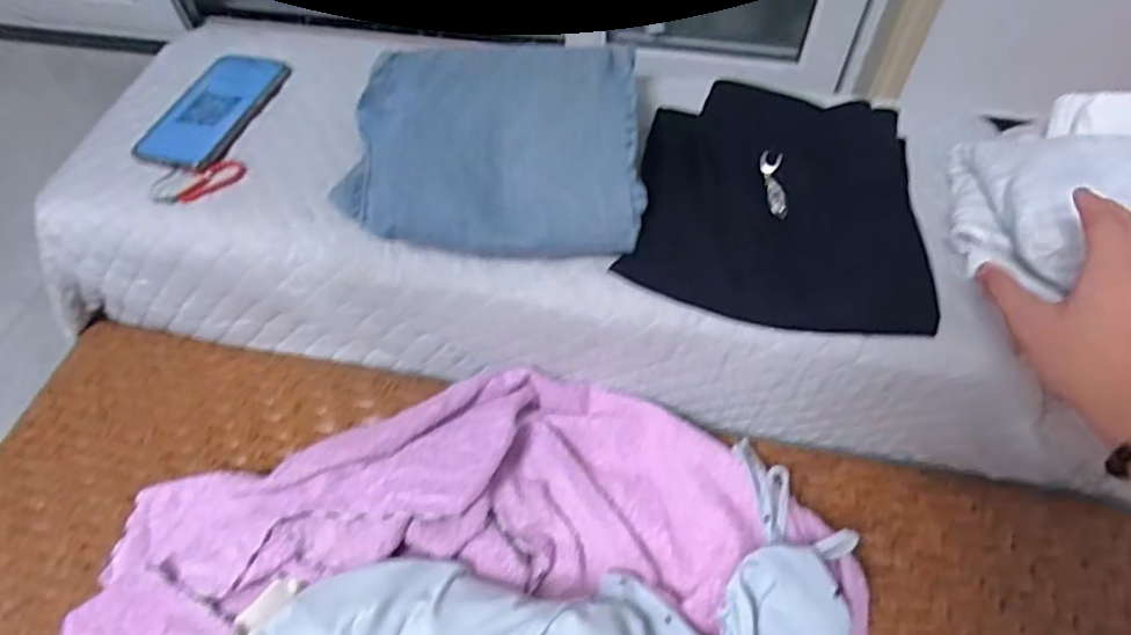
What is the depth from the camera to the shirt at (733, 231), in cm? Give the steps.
Edge pixels: (611, 269), (931, 269)
Physical span across the view ≈ 26.0 cm
Span in pixels = 931 − 611 = 320 px
Focal length ≈ 670 px
Distance from the camera = focal length × physical span / span in pixels = 670 × 26.0 / 320 = 54.4 cm
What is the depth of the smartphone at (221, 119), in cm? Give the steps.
Edge pixels: (266, 57), (161, 165)
Physical span across the view ≈ 14.8 cm
Span in pixels = √((266 − 161)² + (165 − 57)²) = 151 px
Distance from the camera = focal length × physical span / span in pixels = 670 × 14.8 / 151 = 65.7 cm
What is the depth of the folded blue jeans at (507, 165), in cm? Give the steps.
Edge pixels: (328, 196), (647, 196)
Physical span across the view ≈ 27.5 cm
Span in pixels = 647 − 328 = 319 px
Distance from the camera = focal length × physical span / span in pixels = 670 × 27.5 / 319 = 57.8 cm
